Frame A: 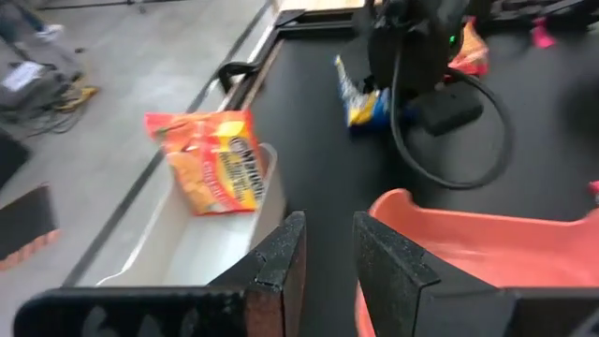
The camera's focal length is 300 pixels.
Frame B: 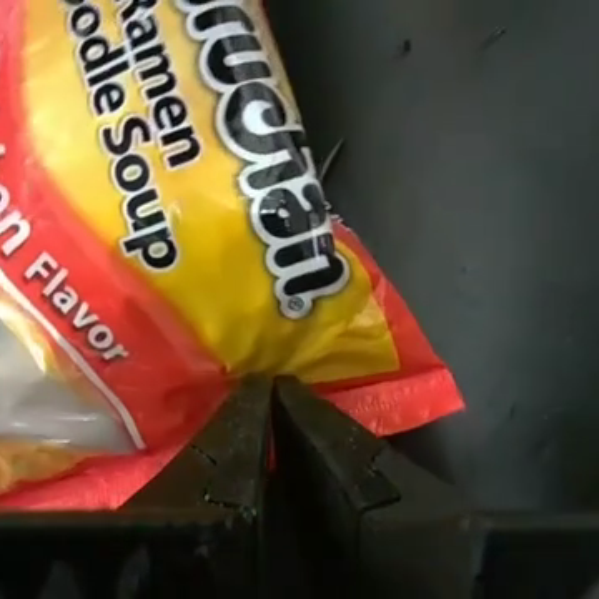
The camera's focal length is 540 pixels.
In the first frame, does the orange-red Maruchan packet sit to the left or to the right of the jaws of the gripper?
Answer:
Left.
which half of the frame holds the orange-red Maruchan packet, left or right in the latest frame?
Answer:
Left.
